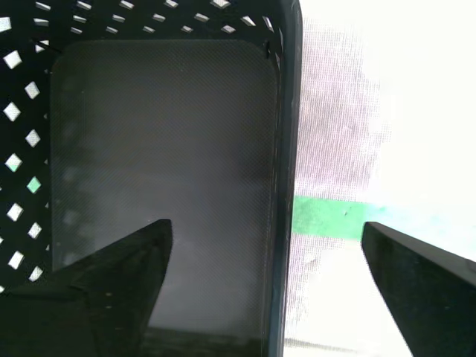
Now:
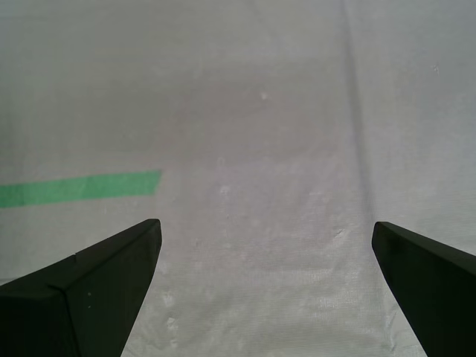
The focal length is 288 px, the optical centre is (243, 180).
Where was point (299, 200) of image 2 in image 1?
out of view
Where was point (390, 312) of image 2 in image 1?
out of view
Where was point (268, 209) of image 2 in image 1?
out of view
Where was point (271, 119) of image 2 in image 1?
out of view
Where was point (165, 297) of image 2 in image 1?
out of view
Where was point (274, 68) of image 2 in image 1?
out of view
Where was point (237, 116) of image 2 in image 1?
out of view
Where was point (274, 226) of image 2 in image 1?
out of view
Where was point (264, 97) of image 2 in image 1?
out of view
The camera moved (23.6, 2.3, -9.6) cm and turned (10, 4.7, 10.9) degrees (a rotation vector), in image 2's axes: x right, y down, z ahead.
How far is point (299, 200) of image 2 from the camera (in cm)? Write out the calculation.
Match in image 1: out of view, so can't triangulate
Depth by eye ≈ 22.8 cm
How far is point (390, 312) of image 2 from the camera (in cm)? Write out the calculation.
Match in image 1: out of view, so can't triangulate
Depth by eye ≈ 21.8 cm
